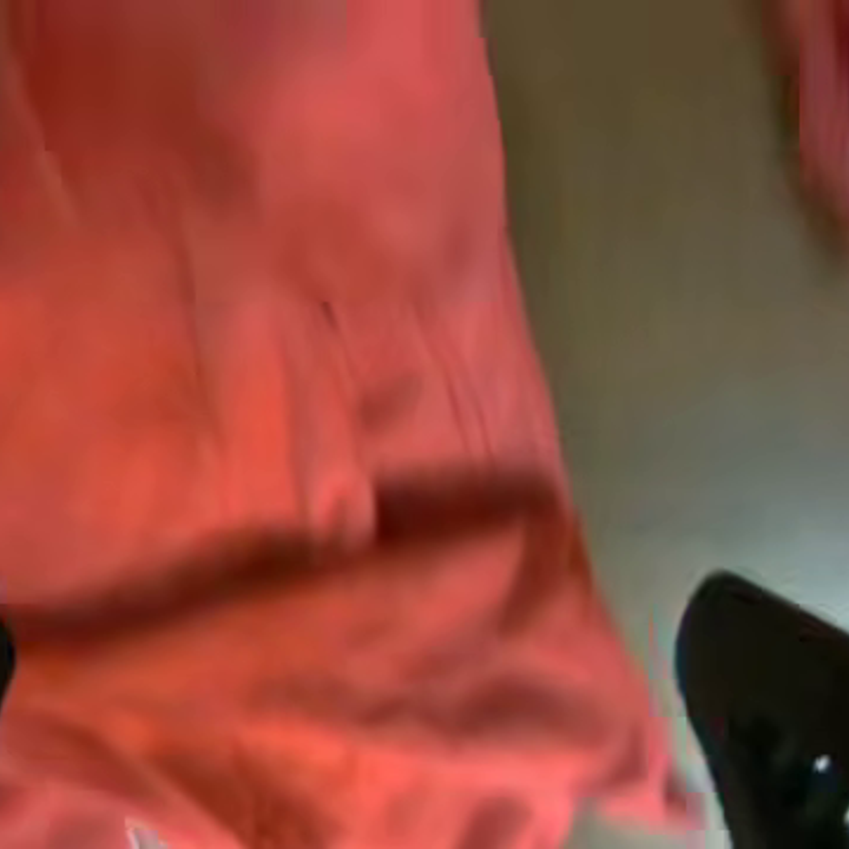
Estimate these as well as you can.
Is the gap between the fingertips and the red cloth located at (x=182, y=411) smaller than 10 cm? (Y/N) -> N.
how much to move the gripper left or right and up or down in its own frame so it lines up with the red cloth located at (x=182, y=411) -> Left: 6.2 cm, down: 4.9 cm.
